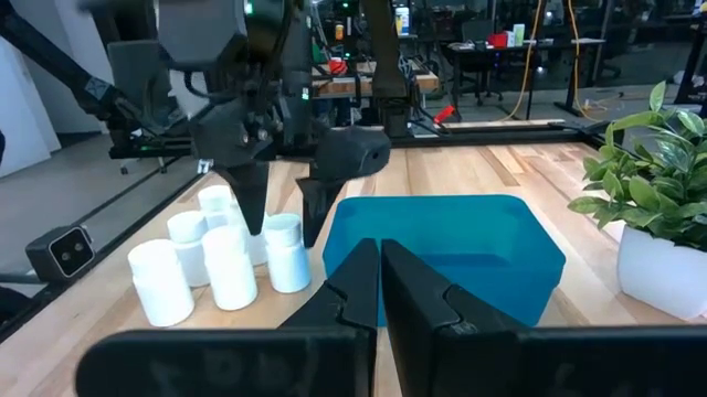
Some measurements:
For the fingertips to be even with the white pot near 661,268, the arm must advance 15.1 centimetres.
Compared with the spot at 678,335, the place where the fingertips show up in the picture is higher.
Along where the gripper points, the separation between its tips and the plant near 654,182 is 16.9 centimetres.
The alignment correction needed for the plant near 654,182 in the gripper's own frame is 22.6 centimetres right and 3.2 centimetres down.
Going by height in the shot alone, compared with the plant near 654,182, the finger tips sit lower.
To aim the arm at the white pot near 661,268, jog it 23.6 centimetres right and 9.8 centimetres down.
